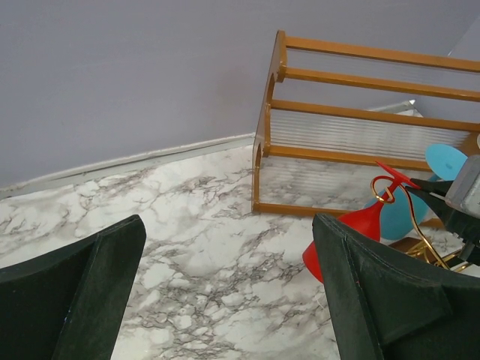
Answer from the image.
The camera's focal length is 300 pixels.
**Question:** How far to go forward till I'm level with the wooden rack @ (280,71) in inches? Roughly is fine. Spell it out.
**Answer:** Thirteen inches

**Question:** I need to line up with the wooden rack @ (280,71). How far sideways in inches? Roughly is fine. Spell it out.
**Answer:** Three inches right

